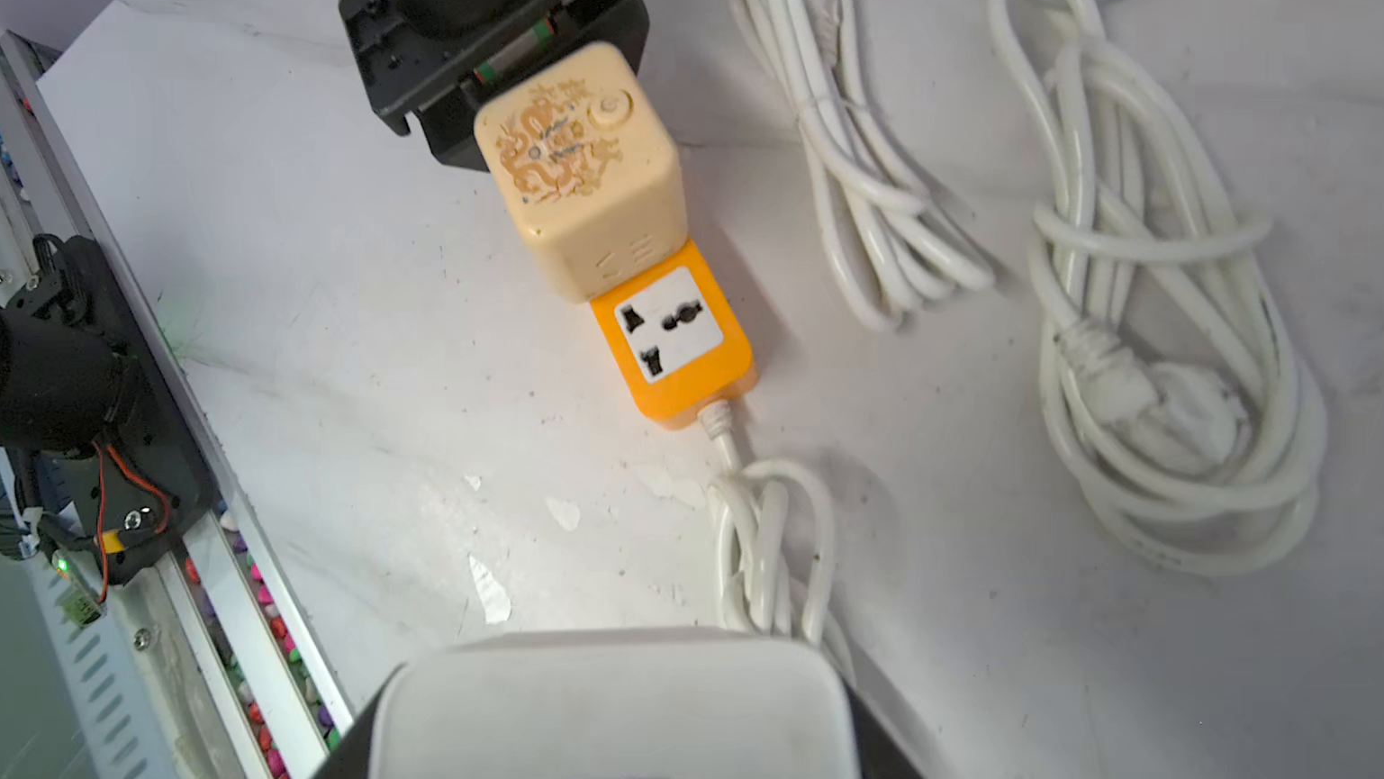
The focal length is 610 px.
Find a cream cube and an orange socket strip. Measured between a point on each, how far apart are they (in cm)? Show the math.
Cream cube: at (582, 166), depth ≈ 20.2 cm
Orange socket strip: at (675, 344), depth ≈ 23.0 cm
Difference across the image ≈ 6.5 cm
Depth difference = 23.0 - 20.2 = 2.8 cm
Straight-line distance = √(difference across the image² + depth difference²) = √(6.5² + 2.8²) = 7.1 cm
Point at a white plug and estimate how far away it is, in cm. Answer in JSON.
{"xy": [1196, 420], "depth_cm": 18.3}
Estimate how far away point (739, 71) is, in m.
0.289
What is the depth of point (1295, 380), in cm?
18.7
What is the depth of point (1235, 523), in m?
0.201
